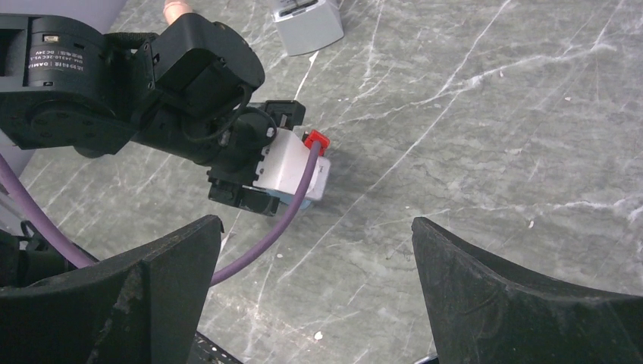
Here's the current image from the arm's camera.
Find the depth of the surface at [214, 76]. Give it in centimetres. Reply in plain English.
The surface at [214, 76] has a depth from the camera of 22.8 centimetres.
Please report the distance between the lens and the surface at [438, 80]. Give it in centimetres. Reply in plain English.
The distance between the lens and the surface at [438, 80] is 42.7 centimetres.
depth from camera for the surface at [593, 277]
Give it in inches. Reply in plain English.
Seen from the camera, the surface at [593, 277] lies at a depth of 12.4 inches.
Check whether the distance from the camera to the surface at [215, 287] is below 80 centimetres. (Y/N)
Y
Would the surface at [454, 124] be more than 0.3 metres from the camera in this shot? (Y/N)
Y
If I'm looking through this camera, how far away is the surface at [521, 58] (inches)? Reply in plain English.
From where the picture was taken, the surface at [521, 58] is about 15.8 inches away.
